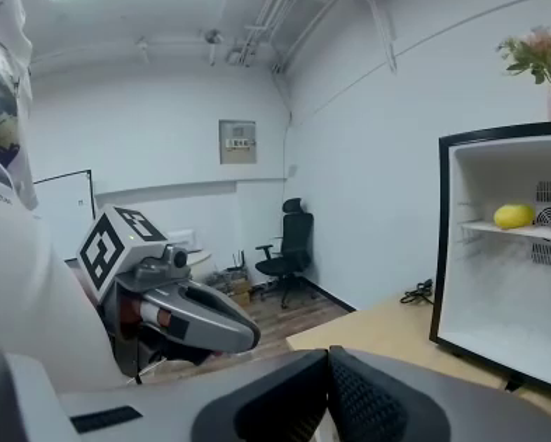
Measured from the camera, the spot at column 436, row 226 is thirty-nine inches away.
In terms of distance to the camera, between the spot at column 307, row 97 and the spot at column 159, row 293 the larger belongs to the spot at column 307, row 97.
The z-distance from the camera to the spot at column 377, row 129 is fifty-five inches.
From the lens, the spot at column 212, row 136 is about one hundred three inches away.
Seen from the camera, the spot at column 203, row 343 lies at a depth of six inches.
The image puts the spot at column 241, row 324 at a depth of seven inches.
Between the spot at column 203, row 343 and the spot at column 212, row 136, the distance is one hundred eleven inches.
